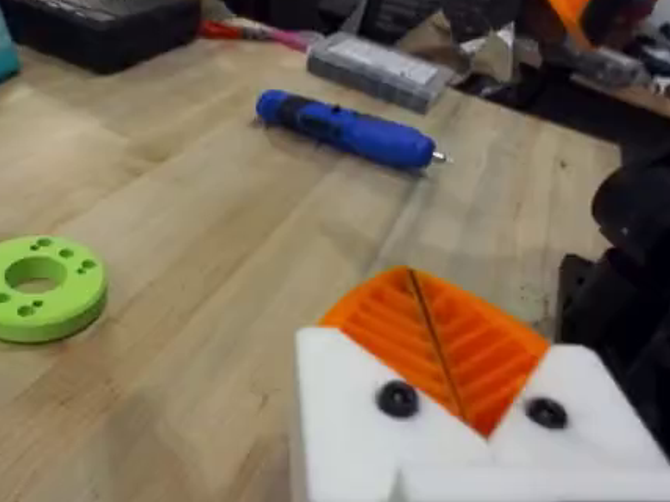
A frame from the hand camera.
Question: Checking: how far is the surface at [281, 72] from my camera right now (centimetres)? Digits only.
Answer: 81.7

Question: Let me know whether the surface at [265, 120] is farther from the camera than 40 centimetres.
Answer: Yes.

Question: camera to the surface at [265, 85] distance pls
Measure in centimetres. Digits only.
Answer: 76.4

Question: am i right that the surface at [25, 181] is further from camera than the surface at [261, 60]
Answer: No.

